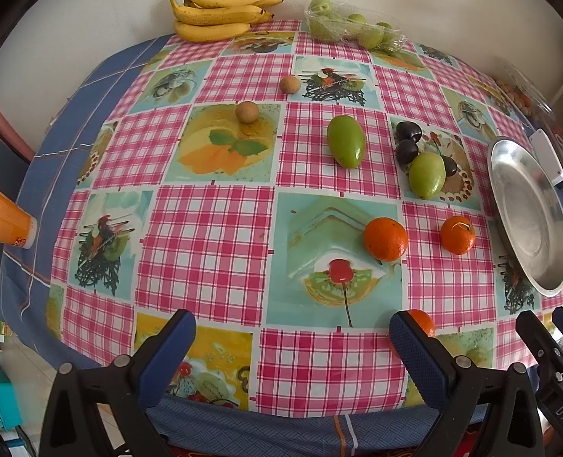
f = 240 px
### Give the depth of the surface at (252, 86) relative to the camera.
[a] 27.2 cm
[b] 13.6 cm
[c] 6.8 cm
[a]

### Could you tell me how far apart the surface at (480, 241) and the surface at (139, 229) really are?
[a] 147.6 cm
[b] 73.4 cm
[c] 18.1 cm
[d] 36.5 cm
[d]

### What's the as-the-crow-flies distance from the surface at (359, 100) to the surface at (252, 86)?
[a] 30.8 cm
[b] 6.4 cm
[c] 14.1 cm
[d] 67.4 cm
[c]

### How do the surface at (382, 92) and the surface at (117, 304) compare, which is closer to the camera?
[a] the surface at (382, 92)
[b] the surface at (117, 304)
[b]

### Determine whether the surface at (313, 98) is positioned at a distance of less than 50 cm from the camera.
[a] Yes
[b] No
[a]

### how far away is the surface at (139, 229) from the camera in this shot
[a] 42.6 cm
[b] 20.7 cm
[c] 87.6 cm
[b]

